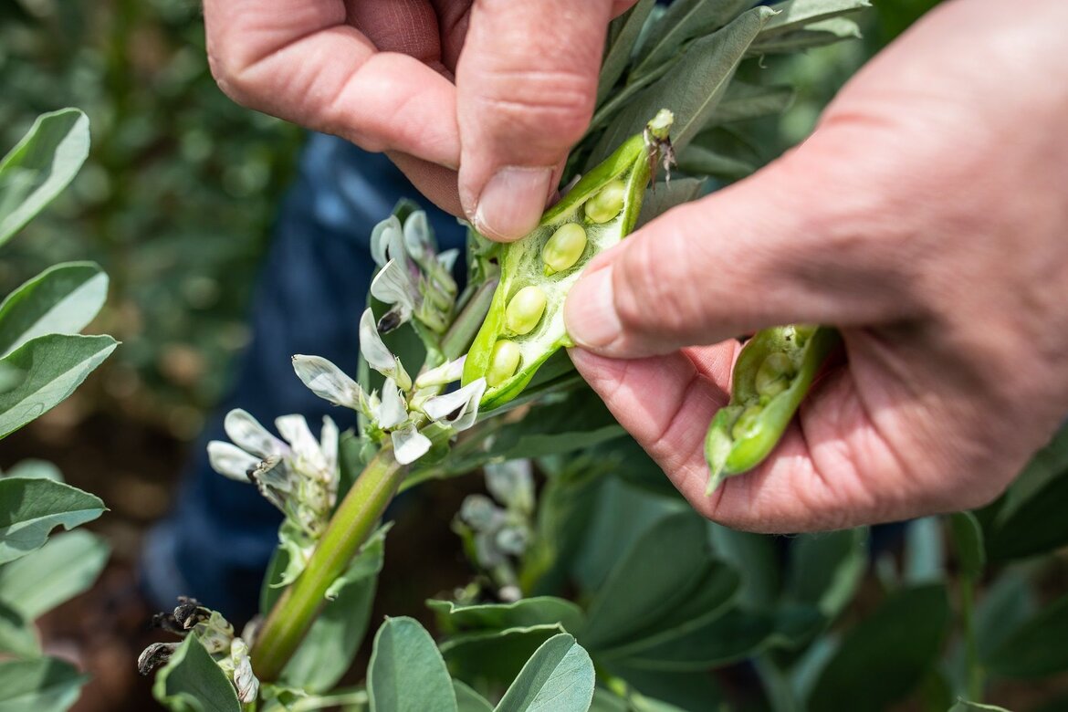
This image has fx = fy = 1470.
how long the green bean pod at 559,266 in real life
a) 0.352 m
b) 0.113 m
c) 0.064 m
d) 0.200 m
c
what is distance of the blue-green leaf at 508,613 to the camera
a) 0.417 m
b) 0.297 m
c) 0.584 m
b
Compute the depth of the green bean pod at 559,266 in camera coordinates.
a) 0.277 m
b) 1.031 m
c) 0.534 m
a
